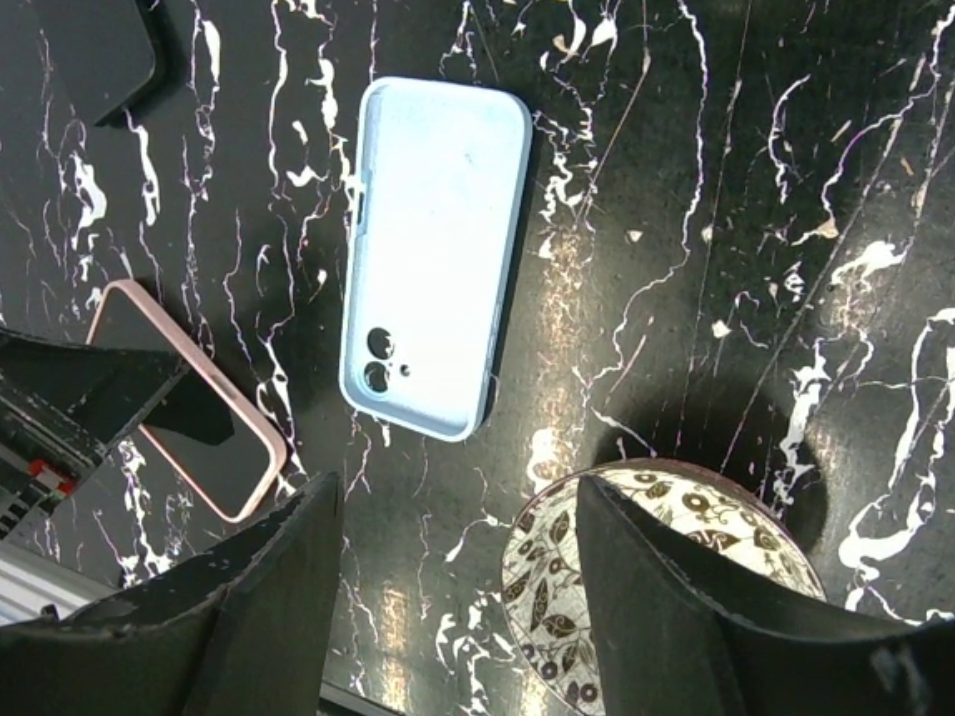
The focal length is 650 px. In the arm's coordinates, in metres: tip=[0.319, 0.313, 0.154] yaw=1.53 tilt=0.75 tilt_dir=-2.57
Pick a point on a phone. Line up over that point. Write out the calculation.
Phone: pixel (100, 40)
Spot straight below the gripper: (624, 369)
Gap right in the picture ~ -0.279 m
Gap up in the picture ~ 0.152 m
Picture right, in the arm's axes = (cos(yaw), sin(yaw)) = (cos(1.53), sin(1.53)) = (0.041, 0.999)
Picture up, in the arm's axes = (-sin(yaw), cos(yaw)) = (-0.999, 0.041)
Move = gap right * picture right + gap up * picture up = -0.279 * (0.041, 0.999) + 0.152 * (-0.999, 0.041) = (-0.163, -0.272) m
Goal = tip + move = (0.319, 0.313) + (-0.163, -0.272) = (0.156, 0.041) m
Distance to move = sqrt((-0.163)**2 + (-0.272)**2) = 0.317 m
Already lined up (within 0.02 m)? 0.317 >= 0.02, so no
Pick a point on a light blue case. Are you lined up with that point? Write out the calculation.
Light blue case: pixel (445, 149)
Spot straight below the gripper: (624, 369)
Gap right in the picture ~ -0.080 m
Gap up in the picture ~ 0.089 m
Picture right, in the arm's axes = (cos(yaw), sin(yaw)) = (cos(1.53), sin(1.53)) = (0.041, 0.999)
Picture up, in the arm's axes = (-sin(yaw), cos(yaw)) = (-0.999, 0.041)
Move = gap right * picture right + gap up * picture up = -0.080 * (0.041, 0.999) + 0.089 * (-0.999, 0.041) = (-0.092, -0.076) m
Goal = tip + move = (0.319, 0.313) + (-0.092, -0.076) = (0.227, 0.237) m
Distance to move = sqrt((-0.092)**2 + (-0.076)**2) = 0.119 m
Lined up (within 0.02 m)? 0.119 >= 0.02, so no
